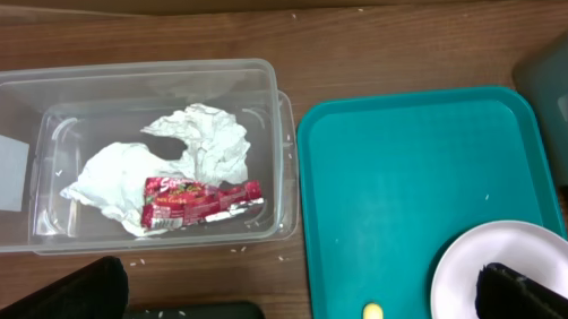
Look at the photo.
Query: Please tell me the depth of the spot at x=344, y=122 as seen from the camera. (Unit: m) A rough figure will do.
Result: ~0.47 m.
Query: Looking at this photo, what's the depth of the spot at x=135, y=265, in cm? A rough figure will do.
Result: ~45 cm.
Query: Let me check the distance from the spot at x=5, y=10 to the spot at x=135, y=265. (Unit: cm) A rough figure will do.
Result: ~40 cm.
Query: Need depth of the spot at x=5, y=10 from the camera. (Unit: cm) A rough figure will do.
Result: ~52 cm.
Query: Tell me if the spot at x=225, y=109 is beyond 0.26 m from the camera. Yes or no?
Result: Yes.
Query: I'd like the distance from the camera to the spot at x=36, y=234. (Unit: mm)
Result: ~455 mm.
